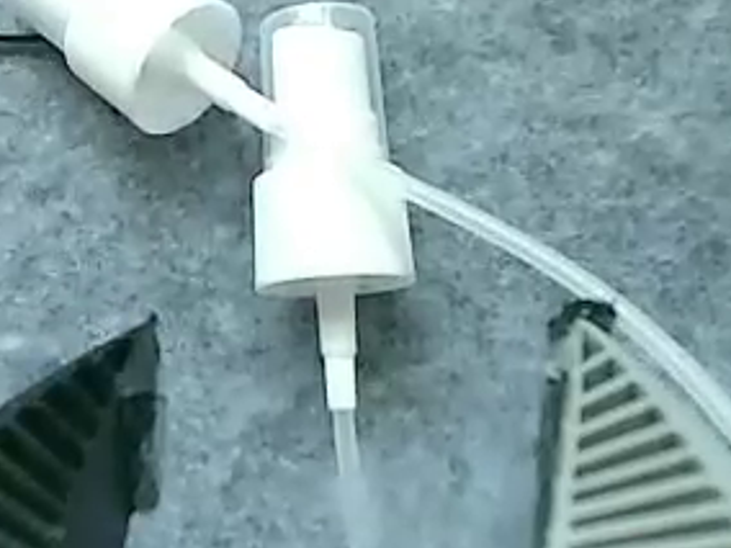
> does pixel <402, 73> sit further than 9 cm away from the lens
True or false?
true
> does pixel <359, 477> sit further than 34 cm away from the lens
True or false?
false
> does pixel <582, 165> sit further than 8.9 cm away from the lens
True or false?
true
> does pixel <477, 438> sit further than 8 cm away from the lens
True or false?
true
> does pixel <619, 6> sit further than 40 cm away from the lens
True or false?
false
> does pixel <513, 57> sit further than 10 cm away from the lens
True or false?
true
